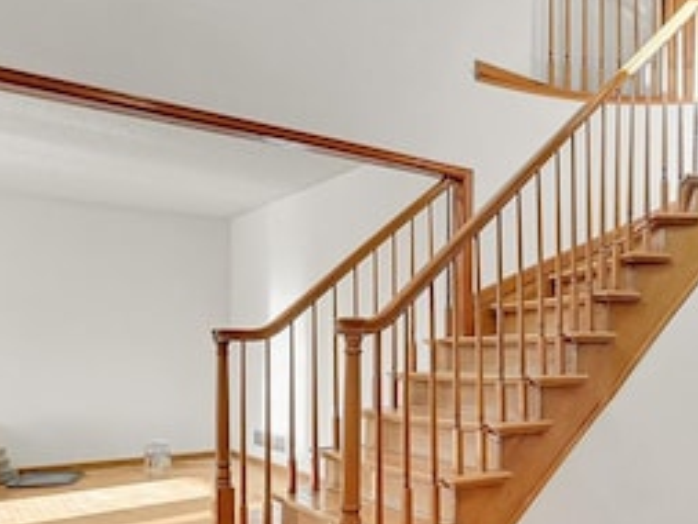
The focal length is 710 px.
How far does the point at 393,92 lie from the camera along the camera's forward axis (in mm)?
3886

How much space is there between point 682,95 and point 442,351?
2.00 m

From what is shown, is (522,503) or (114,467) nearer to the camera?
(522,503)

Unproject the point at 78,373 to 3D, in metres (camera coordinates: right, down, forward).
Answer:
(-2.24, 1.04, 6.98)

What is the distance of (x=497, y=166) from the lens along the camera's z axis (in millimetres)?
4175

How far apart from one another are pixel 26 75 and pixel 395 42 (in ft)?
5.50

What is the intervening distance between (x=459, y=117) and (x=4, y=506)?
161 inches

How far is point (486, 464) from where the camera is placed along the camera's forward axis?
108 inches

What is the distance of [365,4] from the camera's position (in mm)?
3851

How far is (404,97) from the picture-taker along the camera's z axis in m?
3.92

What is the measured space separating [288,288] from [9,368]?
7.86 feet

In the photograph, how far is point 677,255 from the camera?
315 centimetres

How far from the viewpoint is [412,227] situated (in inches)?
171

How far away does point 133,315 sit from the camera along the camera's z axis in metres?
7.29

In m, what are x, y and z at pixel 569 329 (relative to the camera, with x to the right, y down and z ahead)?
(1.04, 0.31, 3.16)

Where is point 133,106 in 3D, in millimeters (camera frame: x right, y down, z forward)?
(-822, -622, 3387)

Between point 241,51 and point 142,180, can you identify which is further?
point 142,180

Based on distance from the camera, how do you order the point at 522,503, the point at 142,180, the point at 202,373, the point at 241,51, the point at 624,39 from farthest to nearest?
1. the point at 202,373
2. the point at 142,180
3. the point at 624,39
4. the point at 241,51
5. the point at 522,503

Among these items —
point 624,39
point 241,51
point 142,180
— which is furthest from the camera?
point 142,180

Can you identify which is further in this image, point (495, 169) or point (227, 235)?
point (227, 235)

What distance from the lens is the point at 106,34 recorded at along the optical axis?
333cm

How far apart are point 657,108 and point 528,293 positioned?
1464 millimetres

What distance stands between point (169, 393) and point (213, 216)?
1.76 metres
